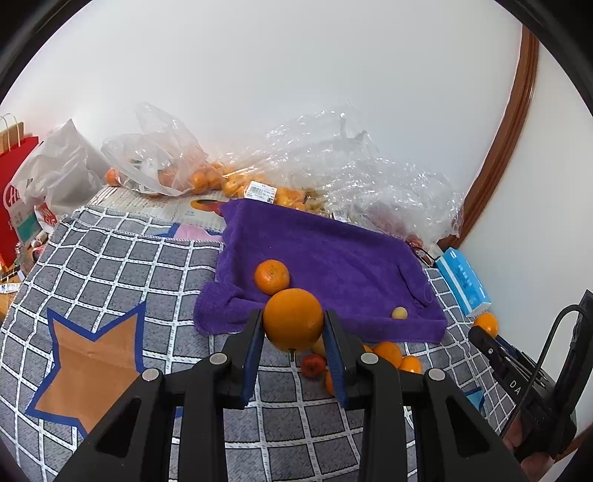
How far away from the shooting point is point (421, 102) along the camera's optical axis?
0.39 metres

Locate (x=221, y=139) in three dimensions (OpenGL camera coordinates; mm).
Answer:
(-148, 246, -415)

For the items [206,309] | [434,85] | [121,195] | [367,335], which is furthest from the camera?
[434,85]

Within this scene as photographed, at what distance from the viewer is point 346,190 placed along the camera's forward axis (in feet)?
1.37

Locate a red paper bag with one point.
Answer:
(15, 193)

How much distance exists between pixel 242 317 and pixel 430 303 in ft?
0.98

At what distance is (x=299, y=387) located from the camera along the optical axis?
19.6cm

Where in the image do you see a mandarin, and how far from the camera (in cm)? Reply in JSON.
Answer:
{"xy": [271, 276], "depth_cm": 25.4}

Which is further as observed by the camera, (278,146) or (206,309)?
(278,146)

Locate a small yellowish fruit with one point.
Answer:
(399, 313)

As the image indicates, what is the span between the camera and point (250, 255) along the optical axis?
0.980 ft

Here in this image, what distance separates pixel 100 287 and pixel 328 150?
447mm

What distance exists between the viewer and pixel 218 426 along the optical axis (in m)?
0.05

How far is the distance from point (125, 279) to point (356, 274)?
330 mm

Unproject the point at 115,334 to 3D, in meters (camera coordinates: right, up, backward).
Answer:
(-0.171, -0.073, -0.161)

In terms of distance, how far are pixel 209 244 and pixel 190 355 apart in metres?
0.16

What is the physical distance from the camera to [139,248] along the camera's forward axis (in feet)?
0.82

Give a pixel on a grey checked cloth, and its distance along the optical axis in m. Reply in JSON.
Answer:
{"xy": [148, 282], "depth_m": 0.223}

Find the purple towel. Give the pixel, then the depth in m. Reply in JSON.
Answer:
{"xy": [334, 252], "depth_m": 0.378}

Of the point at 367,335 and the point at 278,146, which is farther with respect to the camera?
the point at 278,146

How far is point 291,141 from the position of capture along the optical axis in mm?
382

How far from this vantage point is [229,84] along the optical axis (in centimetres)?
34.3
